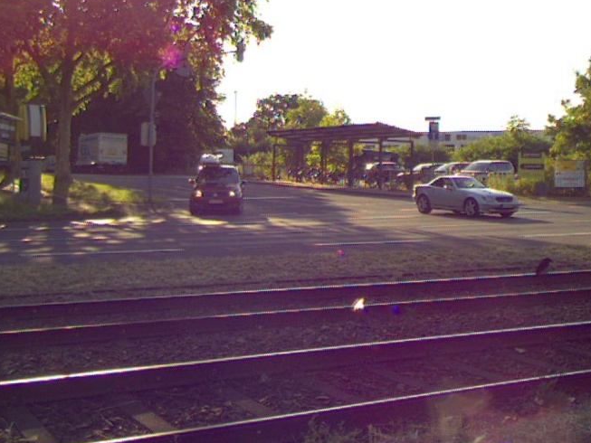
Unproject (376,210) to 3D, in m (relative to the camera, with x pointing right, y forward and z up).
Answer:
(2.54, 28.51, 0.38)

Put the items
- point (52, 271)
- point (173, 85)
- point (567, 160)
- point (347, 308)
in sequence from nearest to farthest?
point (347, 308), point (52, 271), point (567, 160), point (173, 85)

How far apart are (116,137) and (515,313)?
6960cm

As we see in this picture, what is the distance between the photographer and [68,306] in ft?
31.1

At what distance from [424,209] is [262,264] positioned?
17488mm

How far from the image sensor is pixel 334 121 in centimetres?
5359

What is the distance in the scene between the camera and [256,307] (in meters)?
8.91

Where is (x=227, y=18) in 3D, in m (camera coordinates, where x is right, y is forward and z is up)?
(-3.73, 47.94, 10.66)

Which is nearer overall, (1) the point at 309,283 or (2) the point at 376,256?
(1) the point at 309,283

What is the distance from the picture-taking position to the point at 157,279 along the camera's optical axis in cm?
1074

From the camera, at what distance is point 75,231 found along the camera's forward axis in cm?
1947

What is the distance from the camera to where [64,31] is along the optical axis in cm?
4220

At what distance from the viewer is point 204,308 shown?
31.5ft

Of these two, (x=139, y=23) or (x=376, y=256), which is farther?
(x=139, y=23)

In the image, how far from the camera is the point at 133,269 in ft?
37.1

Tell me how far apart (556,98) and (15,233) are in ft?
122

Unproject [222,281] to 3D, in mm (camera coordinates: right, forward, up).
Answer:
(-915, 11143, -711)

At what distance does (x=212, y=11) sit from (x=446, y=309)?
3693 cm

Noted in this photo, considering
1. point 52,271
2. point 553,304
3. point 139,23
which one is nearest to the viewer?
point 553,304

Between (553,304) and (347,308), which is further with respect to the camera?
(553,304)

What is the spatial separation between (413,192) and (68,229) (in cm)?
1439

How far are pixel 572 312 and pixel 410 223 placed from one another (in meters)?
13.7

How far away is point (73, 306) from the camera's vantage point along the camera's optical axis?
373 inches
